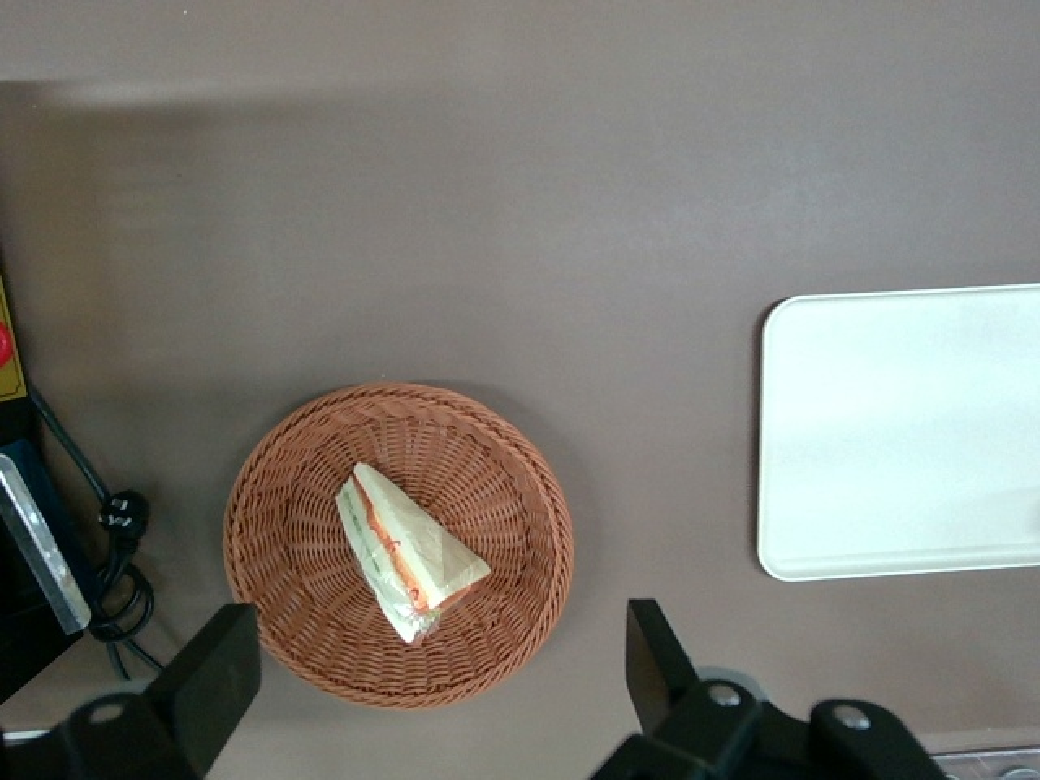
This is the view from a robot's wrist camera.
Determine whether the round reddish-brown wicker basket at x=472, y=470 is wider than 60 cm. no
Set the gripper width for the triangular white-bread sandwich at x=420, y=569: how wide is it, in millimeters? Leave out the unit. 76
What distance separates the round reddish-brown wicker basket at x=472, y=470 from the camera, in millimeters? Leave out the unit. 556
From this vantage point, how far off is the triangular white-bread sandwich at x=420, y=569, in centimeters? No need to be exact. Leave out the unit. 47
